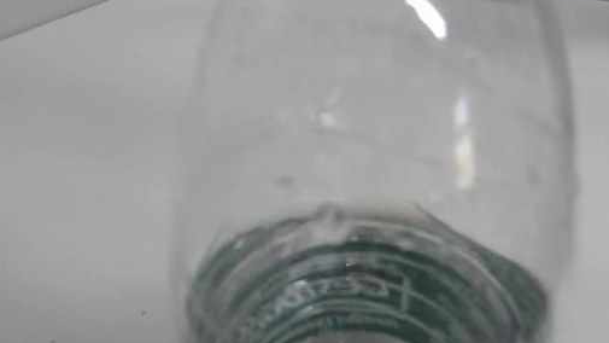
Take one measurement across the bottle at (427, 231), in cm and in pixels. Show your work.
Actual size ≈ 18.0 cm
Edges: (175, 231), (571, 231)
Size in the image = 571 - 175 = 396 px
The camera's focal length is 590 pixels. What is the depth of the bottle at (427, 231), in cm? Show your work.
Depth = focal length × actual size / size in the image = 590 × 18.0 / 396 = 26.8 cm
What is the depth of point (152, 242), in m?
0.253
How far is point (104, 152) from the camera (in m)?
0.318
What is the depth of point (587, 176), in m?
0.311
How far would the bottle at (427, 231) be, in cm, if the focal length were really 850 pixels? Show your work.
Depth = focal length × actual size / size in the image = 850 × 18.0 / 396 = 38.6 cm
